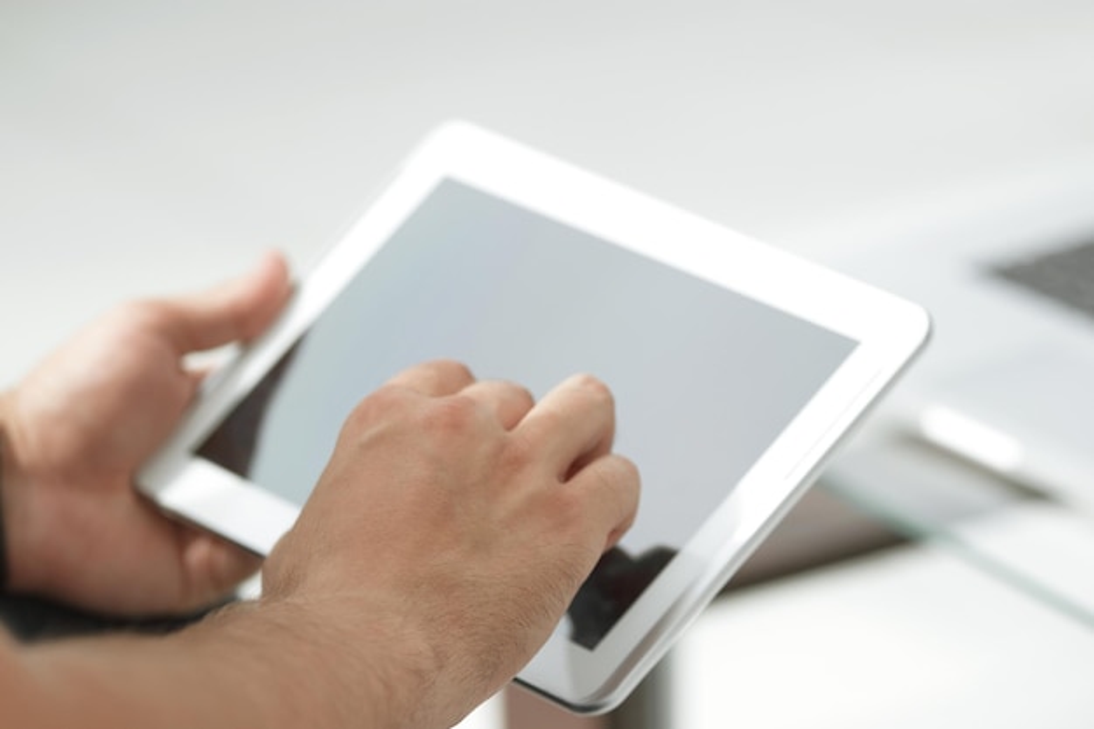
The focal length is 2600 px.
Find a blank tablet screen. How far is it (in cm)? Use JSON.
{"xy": [539, 338], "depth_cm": 83.2}
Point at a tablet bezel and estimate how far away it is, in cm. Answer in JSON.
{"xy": [635, 235], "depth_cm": 84.7}
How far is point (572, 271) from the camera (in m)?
0.845
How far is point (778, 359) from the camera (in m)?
0.797
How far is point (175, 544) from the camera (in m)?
0.938
